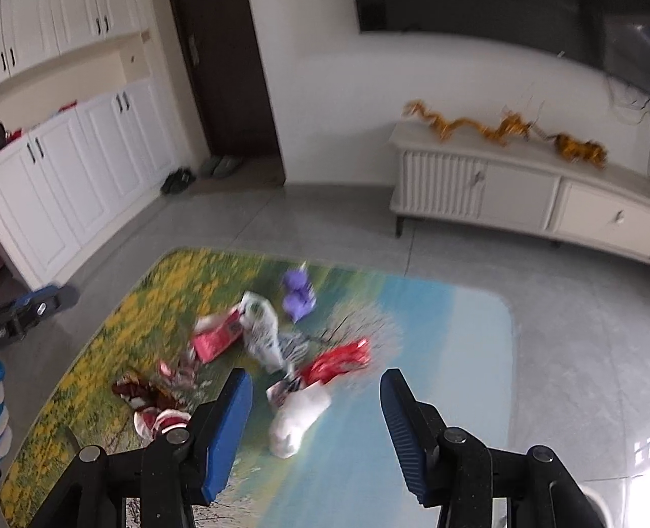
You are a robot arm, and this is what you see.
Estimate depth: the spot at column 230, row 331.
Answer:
34.0 cm
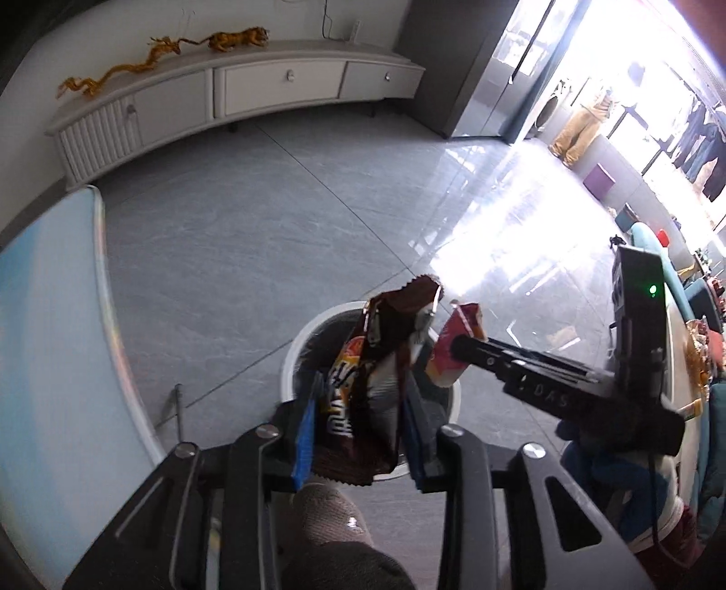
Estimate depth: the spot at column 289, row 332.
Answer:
63.1 cm
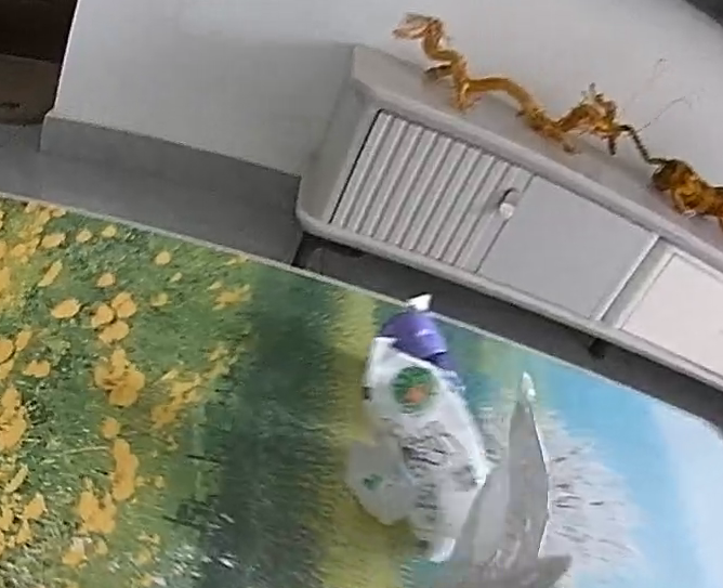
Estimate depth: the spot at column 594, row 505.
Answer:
31.3 cm
